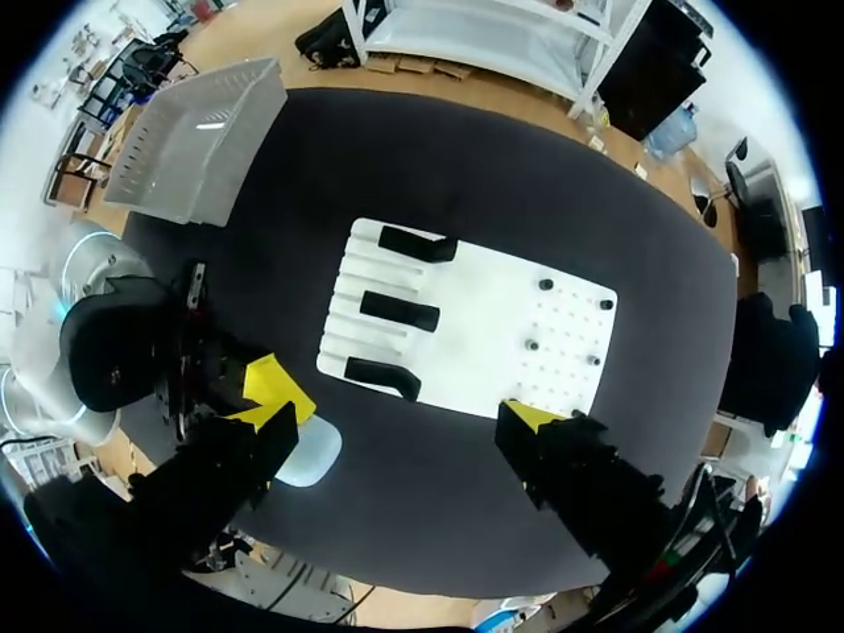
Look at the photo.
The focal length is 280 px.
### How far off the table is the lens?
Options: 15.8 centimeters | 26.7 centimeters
26.7 centimeters

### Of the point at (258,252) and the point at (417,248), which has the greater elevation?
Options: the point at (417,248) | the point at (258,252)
the point at (417,248)

